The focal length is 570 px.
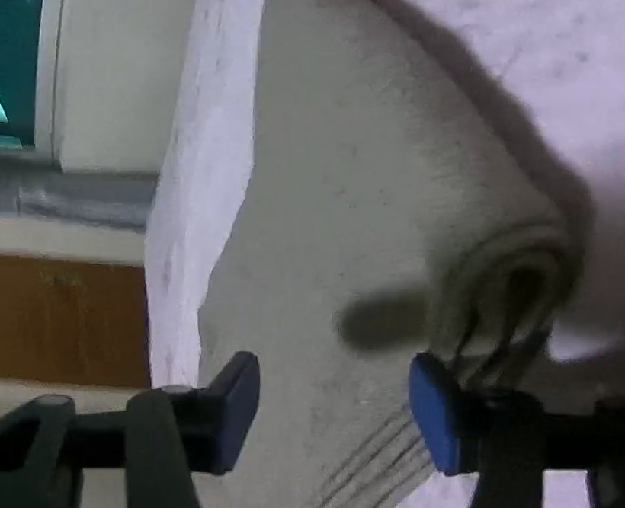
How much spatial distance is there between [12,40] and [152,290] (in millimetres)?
1134

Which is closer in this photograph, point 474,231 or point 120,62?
point 474,231

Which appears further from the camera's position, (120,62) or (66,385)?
(66,385)

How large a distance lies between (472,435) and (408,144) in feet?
0.242

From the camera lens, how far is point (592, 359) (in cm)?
10.2

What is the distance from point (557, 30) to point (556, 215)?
0.044 m

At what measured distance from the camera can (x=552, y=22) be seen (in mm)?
112

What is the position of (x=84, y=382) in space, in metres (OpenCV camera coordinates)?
(-1.181, 0.665, 2.717)

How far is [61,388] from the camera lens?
106.80 inches

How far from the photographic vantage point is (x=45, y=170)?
6.476 feet

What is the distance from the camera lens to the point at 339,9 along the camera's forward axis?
17.8cm

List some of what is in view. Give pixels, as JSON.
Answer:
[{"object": "pants", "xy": [352, 145]}]

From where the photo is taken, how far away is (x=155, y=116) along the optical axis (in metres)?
1.940

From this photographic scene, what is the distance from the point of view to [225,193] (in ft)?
1.582

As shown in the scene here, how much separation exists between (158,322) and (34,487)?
116.7 centimetres

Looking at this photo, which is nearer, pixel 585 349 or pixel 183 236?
pixel 585 349

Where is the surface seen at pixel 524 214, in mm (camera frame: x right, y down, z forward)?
(41, -7, 103)

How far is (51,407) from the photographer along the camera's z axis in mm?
88
